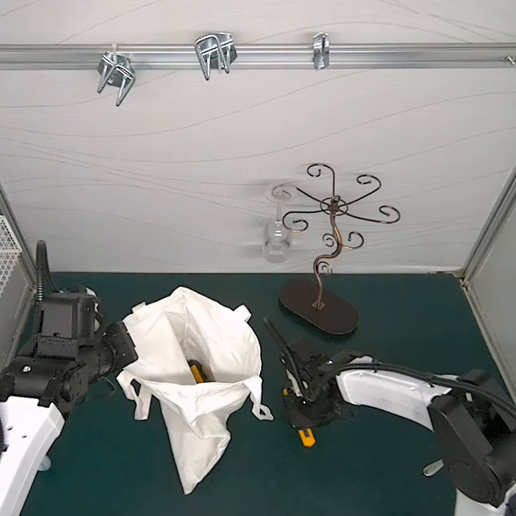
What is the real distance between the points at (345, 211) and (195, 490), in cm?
61.9
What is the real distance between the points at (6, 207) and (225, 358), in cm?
66.1
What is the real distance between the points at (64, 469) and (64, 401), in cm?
43.8
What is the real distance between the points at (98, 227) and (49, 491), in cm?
60.1
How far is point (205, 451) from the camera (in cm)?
85.4
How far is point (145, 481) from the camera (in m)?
0.864
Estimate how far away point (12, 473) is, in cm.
44.7
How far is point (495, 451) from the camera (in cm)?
51.2
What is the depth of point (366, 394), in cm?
65.2
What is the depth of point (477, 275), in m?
1.251
